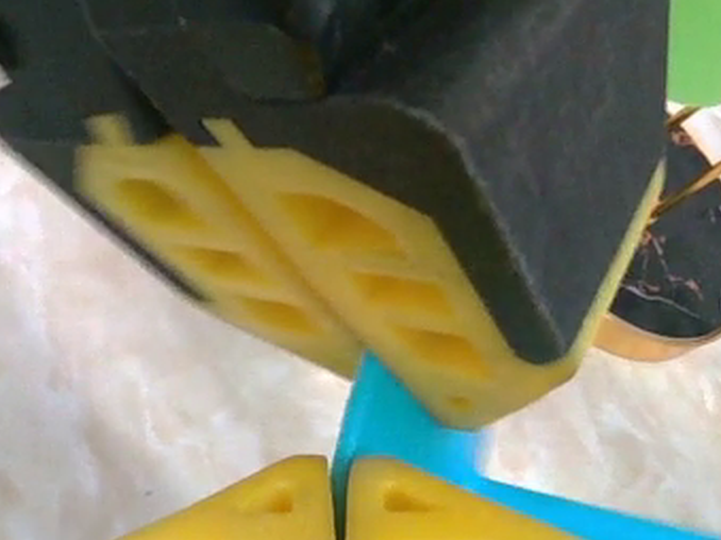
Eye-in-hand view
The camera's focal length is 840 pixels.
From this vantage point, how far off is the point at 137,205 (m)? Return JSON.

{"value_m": 0.089}

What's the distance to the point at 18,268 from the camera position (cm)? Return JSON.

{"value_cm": 26.6}

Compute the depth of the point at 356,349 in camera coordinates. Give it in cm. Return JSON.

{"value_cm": 10.0}

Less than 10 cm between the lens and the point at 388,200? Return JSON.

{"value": true}

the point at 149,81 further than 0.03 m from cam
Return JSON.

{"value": true}

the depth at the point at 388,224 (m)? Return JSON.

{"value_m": 0.067}

